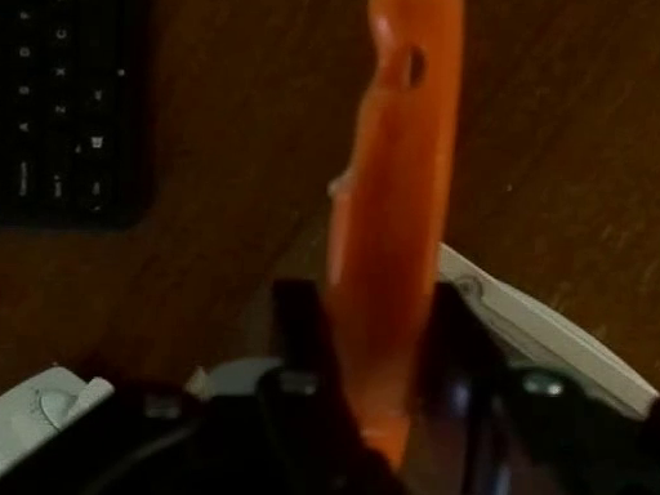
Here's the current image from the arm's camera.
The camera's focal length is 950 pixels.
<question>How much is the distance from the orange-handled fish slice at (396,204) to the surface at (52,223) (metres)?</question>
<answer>It comes to 0.363 meters.</answer>
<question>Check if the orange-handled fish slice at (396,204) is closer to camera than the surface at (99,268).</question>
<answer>Yep.</answer>
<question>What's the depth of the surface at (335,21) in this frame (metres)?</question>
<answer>I'd estimate 0.477 meters.</answer>
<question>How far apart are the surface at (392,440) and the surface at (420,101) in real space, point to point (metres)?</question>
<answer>Approximately 0.059 meters.</answer>
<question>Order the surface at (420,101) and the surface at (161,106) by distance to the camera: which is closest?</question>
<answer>That would be the surface at (420,101).</answer>
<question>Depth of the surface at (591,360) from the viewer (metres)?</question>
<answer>0.460 meters, roughly.</answer>
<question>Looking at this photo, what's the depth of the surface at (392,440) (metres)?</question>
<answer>The depth is 0.168 meters.</answer>
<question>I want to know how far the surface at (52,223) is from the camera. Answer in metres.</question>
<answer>0.483 meters from the camera.</answer>
